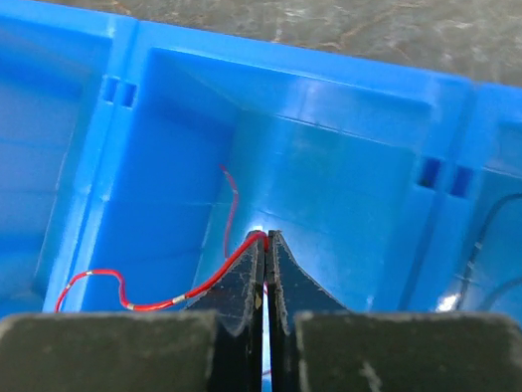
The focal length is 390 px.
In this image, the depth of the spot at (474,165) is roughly 13 centimetres.
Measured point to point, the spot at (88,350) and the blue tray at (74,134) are 34 centimetres apart.
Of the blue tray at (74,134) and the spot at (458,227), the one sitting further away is the blue tray at (74,134).
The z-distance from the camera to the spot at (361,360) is 3 centimetres.
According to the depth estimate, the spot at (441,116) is 14 centimetres from the camera.
